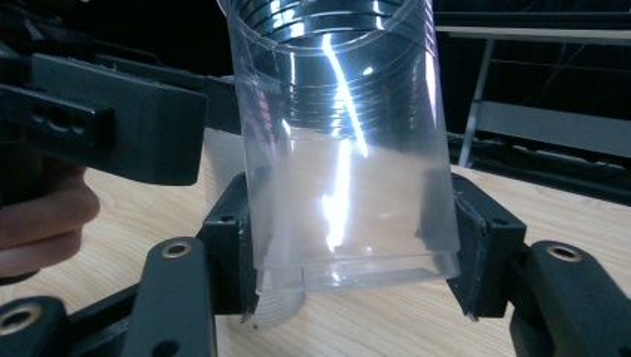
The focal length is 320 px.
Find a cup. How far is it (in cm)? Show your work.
Position in the image: (343, 149)
Edge pixels: (246, 163), (446, 146)
Size in the image = √((446 - 246)² + (163 - 146)²) = 201 px
True size ≈ 5.1 cm
Distance = focal length × true size / size in the image = 320 × 5.1 / 201 = 8.1 cm
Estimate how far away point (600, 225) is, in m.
0.366
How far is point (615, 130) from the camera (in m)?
1.327
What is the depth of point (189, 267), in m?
0.065
